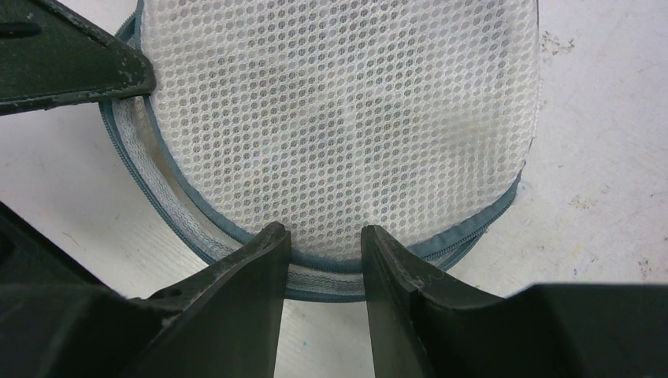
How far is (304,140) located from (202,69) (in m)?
0.05

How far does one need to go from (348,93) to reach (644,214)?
261 mm

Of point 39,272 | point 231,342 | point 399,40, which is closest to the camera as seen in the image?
point 231,342

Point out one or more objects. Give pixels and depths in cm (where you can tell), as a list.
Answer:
- mesh lid [339, 110]
- zip [236, 228]: 14.7 cm

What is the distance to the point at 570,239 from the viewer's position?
25.0 centimetres

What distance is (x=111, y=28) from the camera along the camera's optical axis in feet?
0.89

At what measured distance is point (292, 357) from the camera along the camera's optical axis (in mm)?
238

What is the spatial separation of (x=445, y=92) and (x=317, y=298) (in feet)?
0.33

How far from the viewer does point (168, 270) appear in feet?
0.81

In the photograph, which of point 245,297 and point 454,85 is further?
point 454,85

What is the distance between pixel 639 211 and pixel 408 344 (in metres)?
0.28

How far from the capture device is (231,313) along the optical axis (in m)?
0.07

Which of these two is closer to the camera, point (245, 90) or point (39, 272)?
point (245, 90)

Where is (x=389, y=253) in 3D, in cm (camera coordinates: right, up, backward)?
(1.8, -2.0, -10.4)

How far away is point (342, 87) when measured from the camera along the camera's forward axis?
14.0 cm

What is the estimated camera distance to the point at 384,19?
0.13 metres

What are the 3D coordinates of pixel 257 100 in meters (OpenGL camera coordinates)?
(-0.030, 0.036, -0.141)

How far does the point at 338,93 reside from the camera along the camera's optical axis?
141 millimetres
